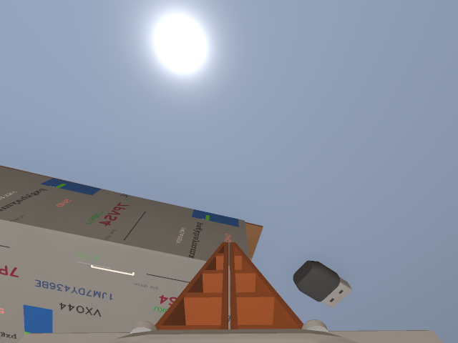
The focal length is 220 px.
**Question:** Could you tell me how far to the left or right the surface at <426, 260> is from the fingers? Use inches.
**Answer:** right: 5.3

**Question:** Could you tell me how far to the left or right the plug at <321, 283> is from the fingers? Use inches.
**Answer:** right: 2.4

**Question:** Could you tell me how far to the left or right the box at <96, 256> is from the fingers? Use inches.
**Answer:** left: 2.2

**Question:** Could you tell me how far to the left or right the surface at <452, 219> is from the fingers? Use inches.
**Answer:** right: 5.6

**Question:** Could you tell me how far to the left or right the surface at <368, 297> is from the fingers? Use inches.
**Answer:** right: 4.0

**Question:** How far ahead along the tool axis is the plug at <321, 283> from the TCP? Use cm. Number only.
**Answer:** 3.2

